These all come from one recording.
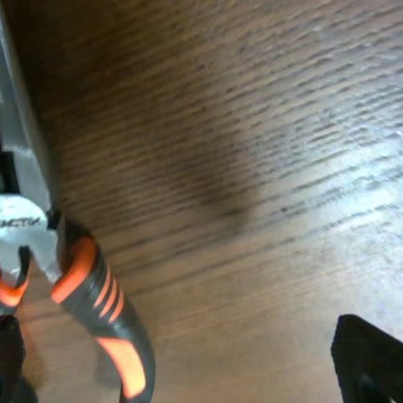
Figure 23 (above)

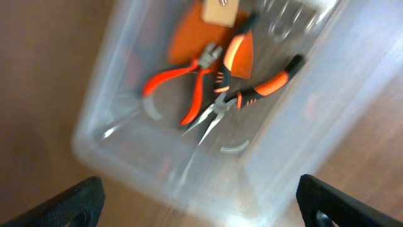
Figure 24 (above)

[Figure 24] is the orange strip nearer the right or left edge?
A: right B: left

A

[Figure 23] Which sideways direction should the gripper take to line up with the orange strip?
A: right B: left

B

